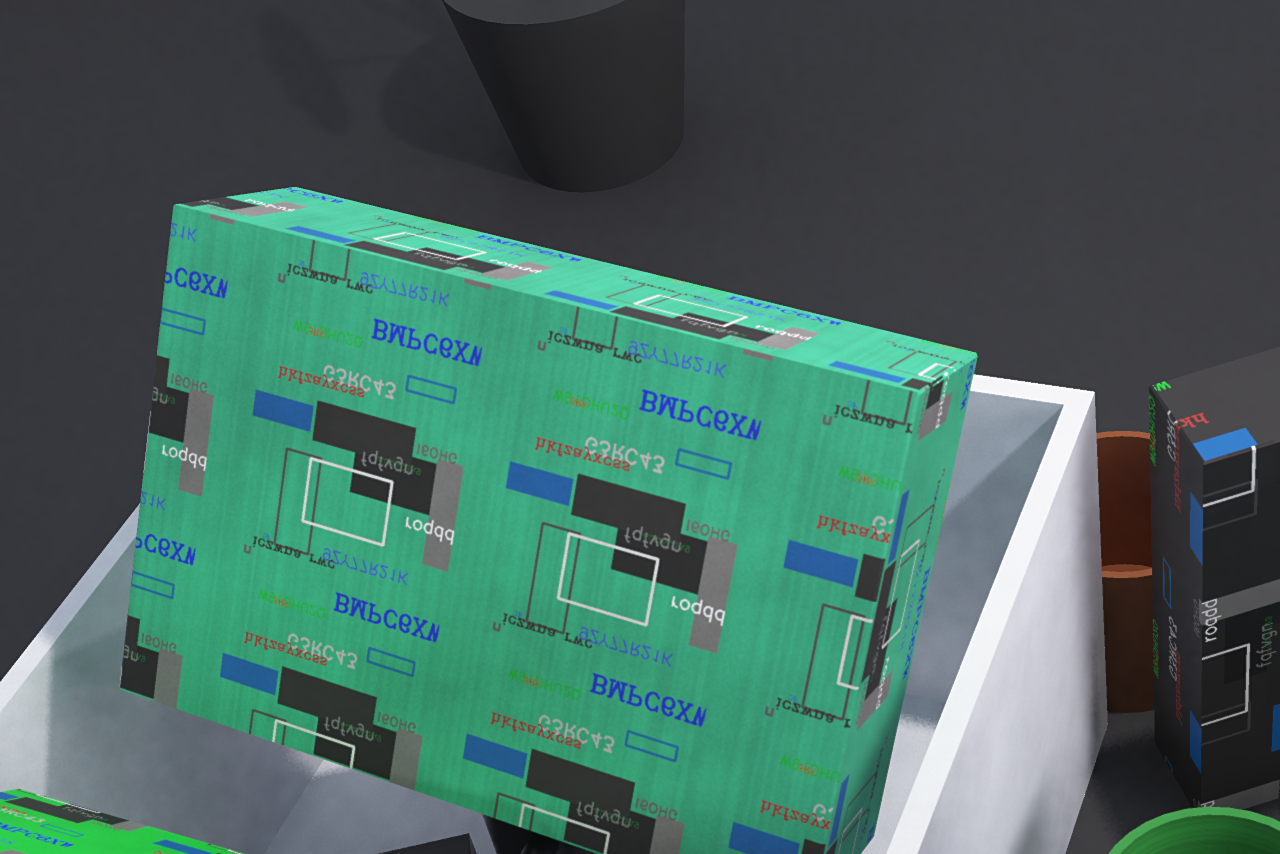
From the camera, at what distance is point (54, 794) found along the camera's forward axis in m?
0.69

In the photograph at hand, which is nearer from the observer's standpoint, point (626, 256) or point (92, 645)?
point (92, 645)

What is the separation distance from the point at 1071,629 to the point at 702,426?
20.6 centimetres

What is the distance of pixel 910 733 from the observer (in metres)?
0.80

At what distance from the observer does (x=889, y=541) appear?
1.794 feet

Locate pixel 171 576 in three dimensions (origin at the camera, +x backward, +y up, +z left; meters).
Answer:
(-0.632, -0.045, 0.141)

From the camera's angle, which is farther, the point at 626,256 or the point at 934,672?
the point at 626,256

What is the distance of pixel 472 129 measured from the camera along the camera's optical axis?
1170mm

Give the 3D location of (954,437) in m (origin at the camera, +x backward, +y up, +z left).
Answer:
(-0.594, -0.003, -0.089)

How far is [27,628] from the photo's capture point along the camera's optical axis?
3.074ft

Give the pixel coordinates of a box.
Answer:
(536, 527)

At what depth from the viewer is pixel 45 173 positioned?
1214mm

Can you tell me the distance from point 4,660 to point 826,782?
0.49m

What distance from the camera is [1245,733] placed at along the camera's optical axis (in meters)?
0.73

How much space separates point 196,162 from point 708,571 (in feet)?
2.33

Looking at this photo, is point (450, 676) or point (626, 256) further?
point (626, 256)

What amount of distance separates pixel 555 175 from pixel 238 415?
51.3 centimetres

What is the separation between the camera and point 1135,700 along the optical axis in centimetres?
79.2
